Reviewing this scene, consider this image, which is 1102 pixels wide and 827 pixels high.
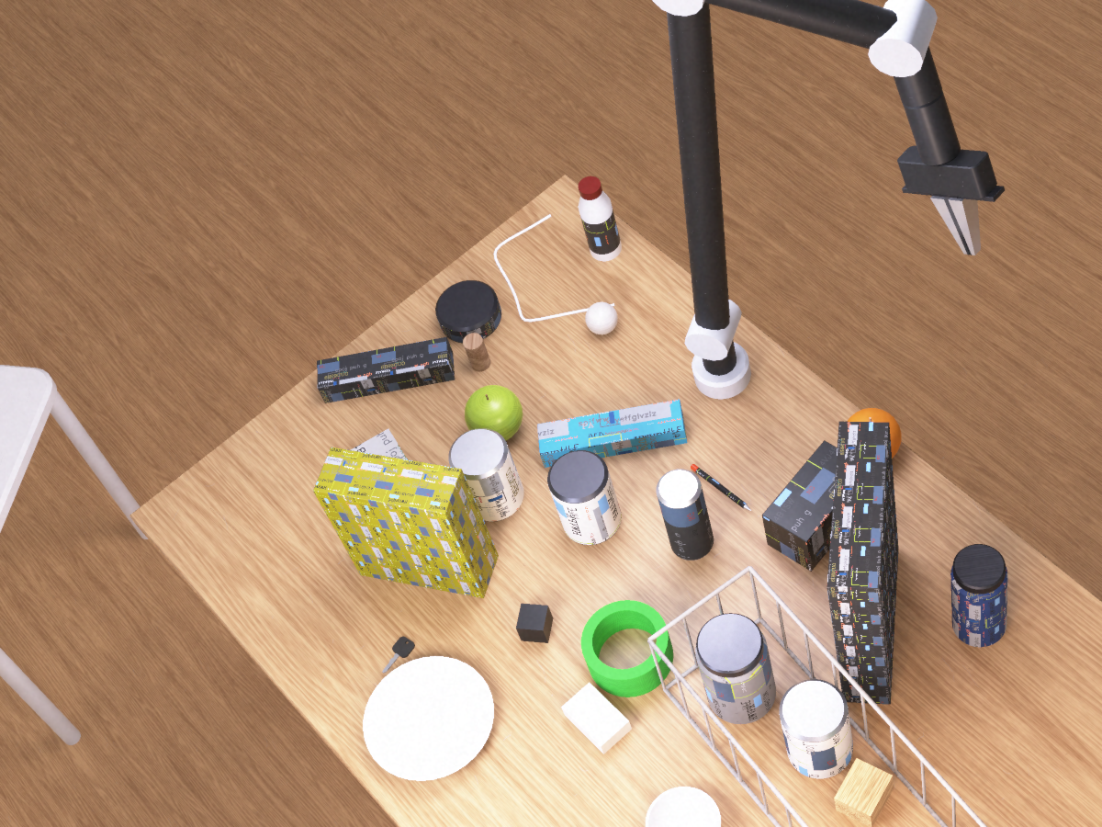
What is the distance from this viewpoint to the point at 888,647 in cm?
212.2

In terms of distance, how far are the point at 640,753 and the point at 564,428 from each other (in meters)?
0.44

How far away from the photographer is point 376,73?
12.440 ft

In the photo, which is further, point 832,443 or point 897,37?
point 832,443

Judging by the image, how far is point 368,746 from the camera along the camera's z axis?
7.390 feet

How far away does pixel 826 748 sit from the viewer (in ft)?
6.83

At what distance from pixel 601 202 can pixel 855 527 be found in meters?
0.70

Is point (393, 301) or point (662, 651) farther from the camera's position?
point (393, 301)

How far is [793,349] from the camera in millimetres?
3253

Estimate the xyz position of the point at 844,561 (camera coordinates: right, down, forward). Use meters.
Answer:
(0.301, 0.152, 1.977)

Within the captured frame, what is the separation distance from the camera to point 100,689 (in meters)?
3.14

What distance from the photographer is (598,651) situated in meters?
2.28

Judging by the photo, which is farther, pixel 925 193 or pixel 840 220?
pixel 840 220

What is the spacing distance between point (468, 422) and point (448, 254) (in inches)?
43.57

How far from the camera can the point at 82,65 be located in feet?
13.00

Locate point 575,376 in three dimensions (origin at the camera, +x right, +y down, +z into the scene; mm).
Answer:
(32, -48, 2512)

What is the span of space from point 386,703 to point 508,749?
0.16m
